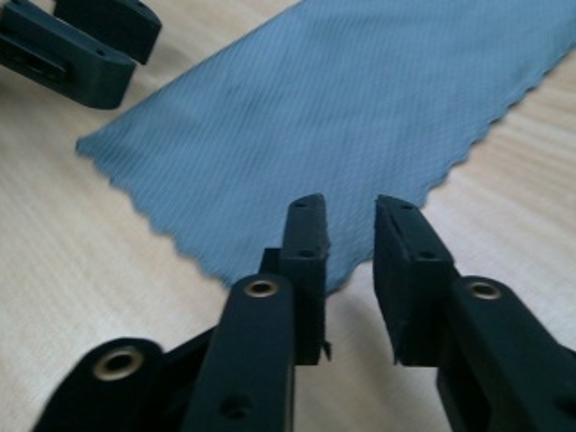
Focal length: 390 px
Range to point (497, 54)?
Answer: About 17.5 centimetres
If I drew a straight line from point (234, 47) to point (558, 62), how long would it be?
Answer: About 15.4 centimetres
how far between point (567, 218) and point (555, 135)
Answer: About 3.9 centimetres
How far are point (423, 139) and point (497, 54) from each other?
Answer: About 6.7 centimetres
